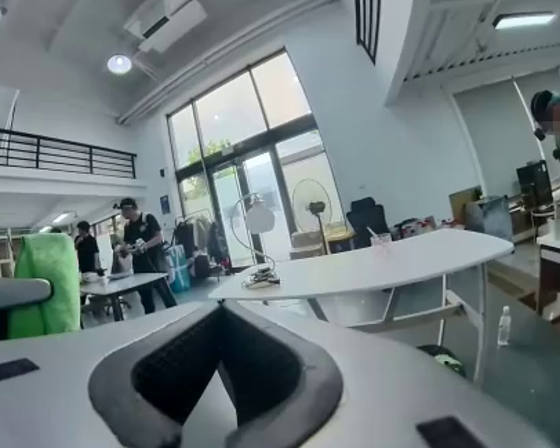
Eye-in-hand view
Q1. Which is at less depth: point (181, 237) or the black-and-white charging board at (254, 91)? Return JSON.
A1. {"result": null}

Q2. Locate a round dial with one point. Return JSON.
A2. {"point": null}

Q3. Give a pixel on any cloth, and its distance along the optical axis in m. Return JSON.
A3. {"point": [64, 263], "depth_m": 0.16}

